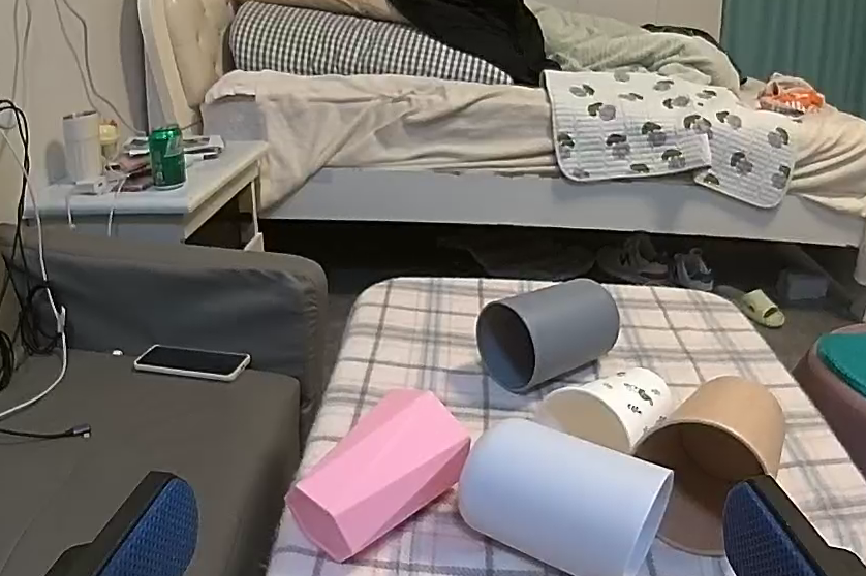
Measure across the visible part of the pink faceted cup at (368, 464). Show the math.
True size: about 5.7 cm
Endpoints: (343, 437), (416, 513)
Size in the image = sqrt((416 - 343)^2 + (513 - 437)^2) = 105 px
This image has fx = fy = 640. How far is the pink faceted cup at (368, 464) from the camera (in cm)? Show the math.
Distance from the camera = focal length * true size / size in the image = 640 * 5.7 / 105 = 34.7 cm
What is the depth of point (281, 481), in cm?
72.3
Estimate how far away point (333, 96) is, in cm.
151.2
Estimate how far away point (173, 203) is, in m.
1.018
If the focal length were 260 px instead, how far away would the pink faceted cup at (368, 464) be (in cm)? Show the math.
Distance from the camera = focal length * true size / size in the image = 260 * 5.7 / 105 = 14.1 cm
